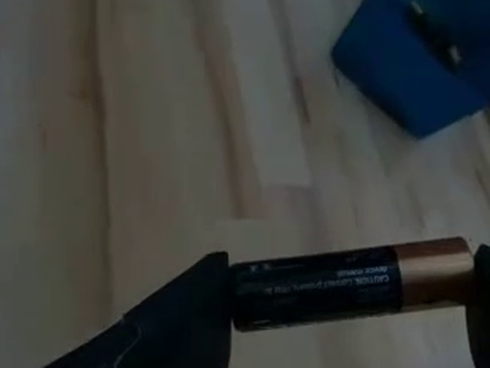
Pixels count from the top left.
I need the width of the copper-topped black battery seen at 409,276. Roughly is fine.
12mm

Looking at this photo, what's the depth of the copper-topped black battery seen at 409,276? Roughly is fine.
94mm

